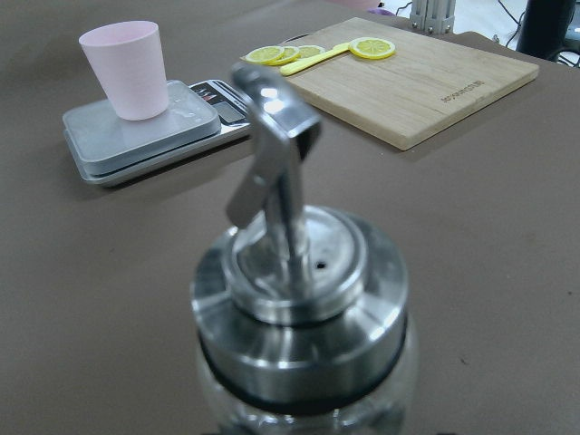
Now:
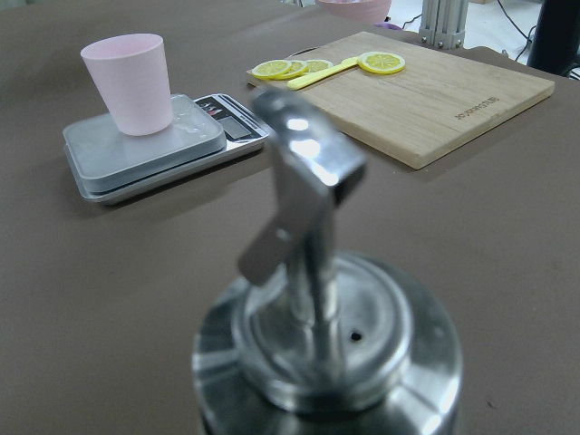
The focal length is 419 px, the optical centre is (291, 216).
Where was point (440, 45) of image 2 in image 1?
[430, 31]
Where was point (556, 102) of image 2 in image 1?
[540, 86]
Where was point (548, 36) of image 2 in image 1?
[536, 21]
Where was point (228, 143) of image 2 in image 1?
[223, 127]
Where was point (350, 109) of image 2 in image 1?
[340, 93]
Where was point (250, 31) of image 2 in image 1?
[244, 17]
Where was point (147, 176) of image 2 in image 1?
[145, 159]
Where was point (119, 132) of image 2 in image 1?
[117, 117]
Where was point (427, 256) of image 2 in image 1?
[410, 231]
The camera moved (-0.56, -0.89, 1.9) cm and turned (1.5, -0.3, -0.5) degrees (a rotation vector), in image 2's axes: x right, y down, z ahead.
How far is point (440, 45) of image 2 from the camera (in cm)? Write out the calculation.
In image 1: (430, 31)
Lens distortion: small
Without the rotation = (430, 31) rotated by (-1.5, 0.3, 0.5) degrees = (432, 45)
Parallax in x = 432 - 440 = -8 px, too small to triangulate
Depth ≈ 64.3 cm
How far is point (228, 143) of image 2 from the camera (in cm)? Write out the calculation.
In image 1: (223, 127)
Lens distortion: small
Without the rotation = (223, 127) rotated by (-1.5, 0.3, 0.5) degrees = (226, 138)
Parallax in y = 138 - 143 = -5 px, too small to triangulate
Depth ≈ 44.1 cm
